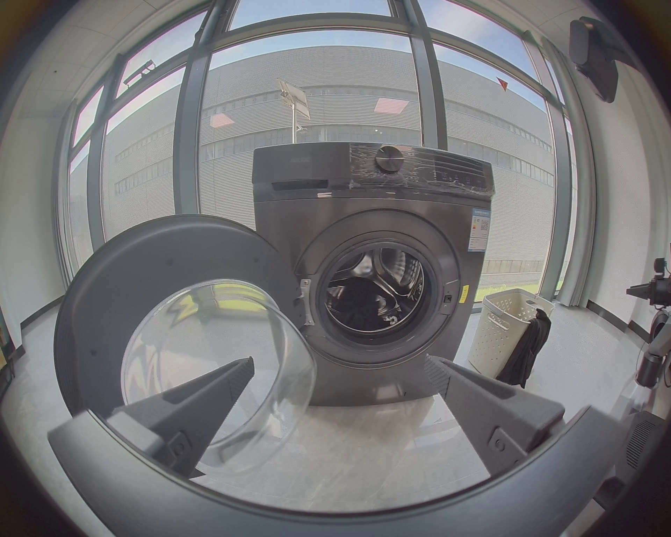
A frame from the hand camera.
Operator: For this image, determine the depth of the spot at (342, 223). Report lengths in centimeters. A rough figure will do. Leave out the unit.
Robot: 39
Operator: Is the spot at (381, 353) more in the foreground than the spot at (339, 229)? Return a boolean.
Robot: false
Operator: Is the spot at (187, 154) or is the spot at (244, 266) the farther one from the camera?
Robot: spot at (187, 154)
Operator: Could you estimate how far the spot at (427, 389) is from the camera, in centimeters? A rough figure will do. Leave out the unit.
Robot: 57
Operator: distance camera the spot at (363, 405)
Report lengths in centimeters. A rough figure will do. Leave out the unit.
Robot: 58
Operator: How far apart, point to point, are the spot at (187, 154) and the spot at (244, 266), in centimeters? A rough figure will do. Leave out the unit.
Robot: 121
